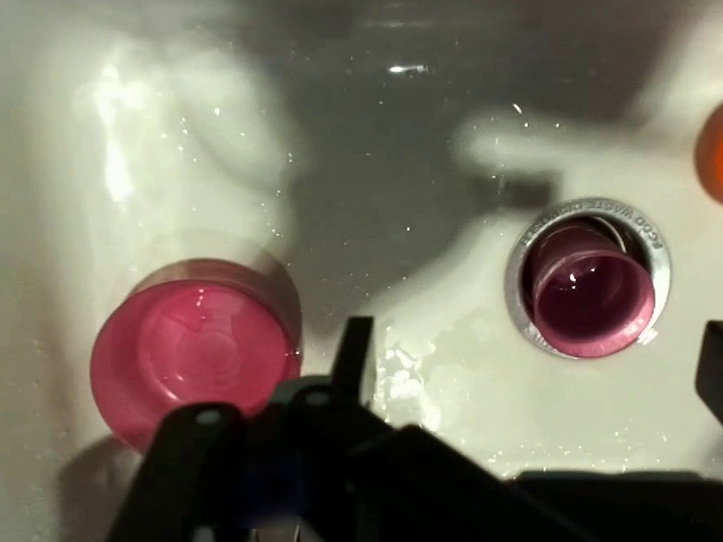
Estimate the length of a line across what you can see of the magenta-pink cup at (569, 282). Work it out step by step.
Physical size ≈ 9.1 cm
Edges: (531, 250), (636, 339)
Size in pixels = √((636 − 531)² + (339 − 250)²) = 138 px
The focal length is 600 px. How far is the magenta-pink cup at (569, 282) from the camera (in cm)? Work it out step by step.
Distance from the camera = focal length × physical size ÷ size in pixels = 600 × 9.1 ÷ 138 = 39.6 cm
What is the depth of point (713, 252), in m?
0.403
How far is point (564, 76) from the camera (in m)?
0.370
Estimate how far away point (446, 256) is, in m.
0.397
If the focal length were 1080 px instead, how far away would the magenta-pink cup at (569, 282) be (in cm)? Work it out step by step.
Distance from the camera = focal length × physical size ÷ size in pixels = 1080 × 9.1 ÷ 138 = 71.2 cm
